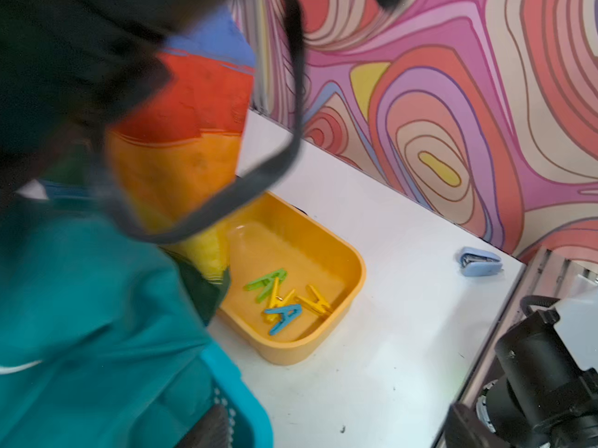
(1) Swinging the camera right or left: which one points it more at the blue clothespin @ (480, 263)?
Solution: right
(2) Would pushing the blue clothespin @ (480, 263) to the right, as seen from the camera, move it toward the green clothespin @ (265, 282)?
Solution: no
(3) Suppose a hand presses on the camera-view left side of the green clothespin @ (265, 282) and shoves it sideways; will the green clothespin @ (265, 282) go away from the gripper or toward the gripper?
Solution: toward the gripper
